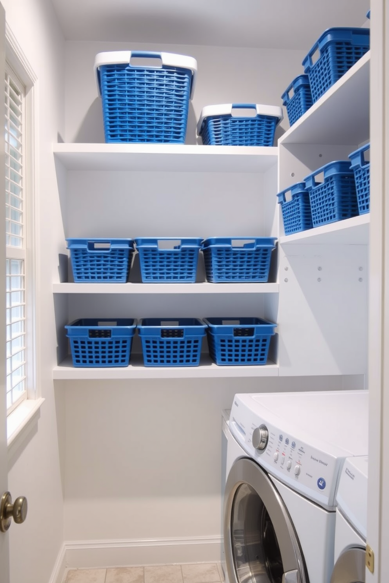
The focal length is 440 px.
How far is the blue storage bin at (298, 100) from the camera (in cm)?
178.8
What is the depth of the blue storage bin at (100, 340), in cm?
195.5
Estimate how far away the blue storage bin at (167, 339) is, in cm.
197.9
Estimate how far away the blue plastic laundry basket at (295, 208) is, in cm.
172.5
